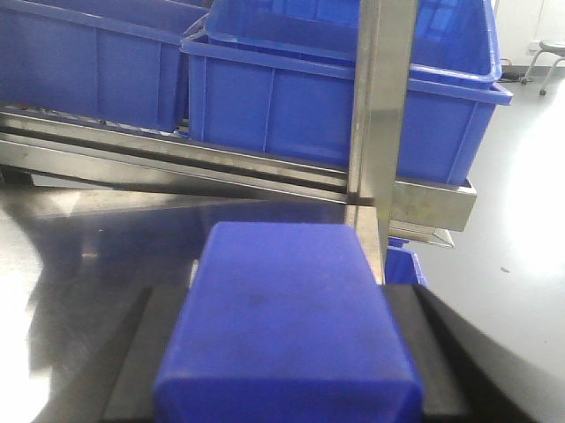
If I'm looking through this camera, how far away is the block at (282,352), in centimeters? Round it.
Its depth is about 8 cm.
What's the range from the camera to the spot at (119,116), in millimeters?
Close to 723 mm.
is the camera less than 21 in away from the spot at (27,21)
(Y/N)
N
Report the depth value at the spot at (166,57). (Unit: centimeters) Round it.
About 68 cm.
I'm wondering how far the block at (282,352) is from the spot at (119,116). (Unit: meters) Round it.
About 0.72 m, straight-line.
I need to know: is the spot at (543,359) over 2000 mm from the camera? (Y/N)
N
